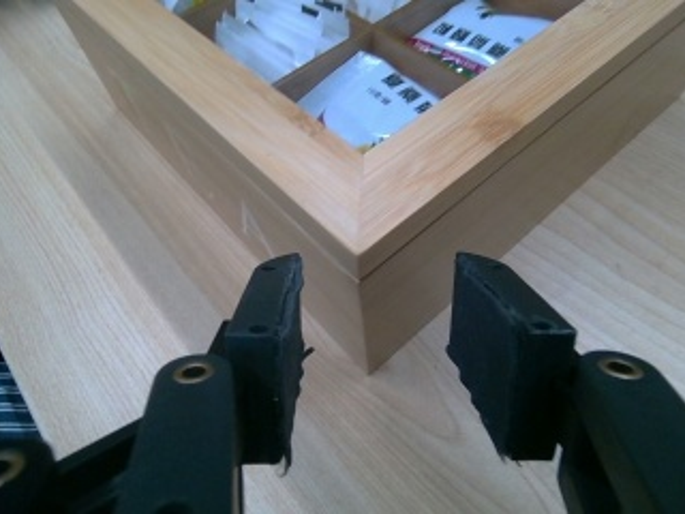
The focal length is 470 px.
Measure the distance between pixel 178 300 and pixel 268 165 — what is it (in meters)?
0.105

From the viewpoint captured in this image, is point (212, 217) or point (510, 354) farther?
point (212, 217)

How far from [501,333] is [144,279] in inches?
7.18

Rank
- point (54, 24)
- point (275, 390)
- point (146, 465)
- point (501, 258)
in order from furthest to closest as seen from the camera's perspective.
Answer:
point (54, 24)
point (501, 258)
point (275, 390)
point (146, 465)

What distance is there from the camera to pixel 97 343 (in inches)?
7.85

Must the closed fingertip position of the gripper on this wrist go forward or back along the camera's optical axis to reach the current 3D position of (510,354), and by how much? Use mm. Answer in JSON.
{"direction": "back", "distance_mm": 39}

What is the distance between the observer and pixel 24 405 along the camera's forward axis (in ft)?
0.739

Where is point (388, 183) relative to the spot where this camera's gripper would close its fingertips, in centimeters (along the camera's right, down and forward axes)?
(0.4, -2.6, 0.8)

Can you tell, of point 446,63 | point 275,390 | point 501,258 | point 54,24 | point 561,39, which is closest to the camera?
point 275,390

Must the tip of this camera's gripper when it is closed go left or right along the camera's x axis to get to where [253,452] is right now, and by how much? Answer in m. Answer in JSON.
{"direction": "left", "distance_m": 0.022}

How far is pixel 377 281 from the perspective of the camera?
5.04 inches

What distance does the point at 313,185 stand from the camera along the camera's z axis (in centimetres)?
12.2

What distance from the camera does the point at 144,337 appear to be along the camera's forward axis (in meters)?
0.199

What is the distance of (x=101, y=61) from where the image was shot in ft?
0.739

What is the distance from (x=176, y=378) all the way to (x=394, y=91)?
135 mm

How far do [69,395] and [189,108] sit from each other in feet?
0.421

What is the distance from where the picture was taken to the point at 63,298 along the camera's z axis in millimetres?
213

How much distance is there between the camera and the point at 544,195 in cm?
18.9

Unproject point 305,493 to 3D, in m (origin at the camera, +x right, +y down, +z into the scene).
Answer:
(-0.013, 0.083, 0.162)

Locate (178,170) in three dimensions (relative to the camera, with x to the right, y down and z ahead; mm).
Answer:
(-85, -45, 240)

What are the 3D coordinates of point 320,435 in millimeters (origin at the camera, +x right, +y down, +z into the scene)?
(-8, 66, 172)

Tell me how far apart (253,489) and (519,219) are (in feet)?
0.467

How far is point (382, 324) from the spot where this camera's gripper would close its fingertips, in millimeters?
45

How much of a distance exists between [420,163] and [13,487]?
0.105 m

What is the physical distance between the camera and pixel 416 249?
132mm

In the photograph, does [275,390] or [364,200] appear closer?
[275,390]

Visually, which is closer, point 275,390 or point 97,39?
point 275,390
